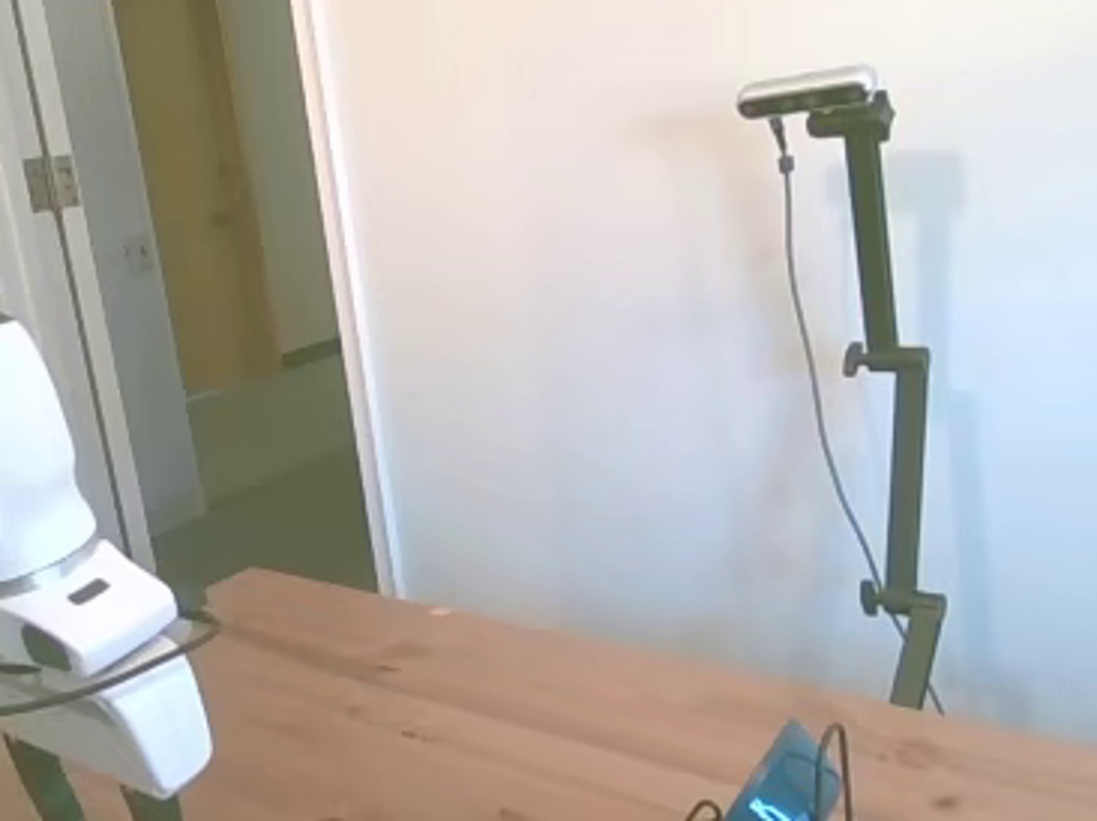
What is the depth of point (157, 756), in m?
0.595
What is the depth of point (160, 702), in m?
0.596
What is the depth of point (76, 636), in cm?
57.9
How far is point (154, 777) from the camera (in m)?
0.601
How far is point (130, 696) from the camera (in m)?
0.585
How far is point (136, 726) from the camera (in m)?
0.587
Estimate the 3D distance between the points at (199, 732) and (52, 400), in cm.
18.7
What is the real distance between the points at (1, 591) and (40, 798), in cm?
18.6
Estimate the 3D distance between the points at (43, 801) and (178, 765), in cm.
16.0
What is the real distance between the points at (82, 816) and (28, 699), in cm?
11.8
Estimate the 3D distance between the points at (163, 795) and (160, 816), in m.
0.013
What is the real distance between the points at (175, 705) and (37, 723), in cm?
10.9
